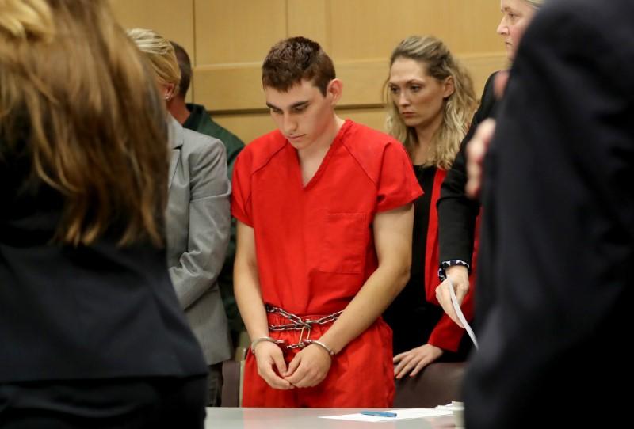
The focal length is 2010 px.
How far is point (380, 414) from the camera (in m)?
4.543
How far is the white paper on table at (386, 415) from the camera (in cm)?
459.4
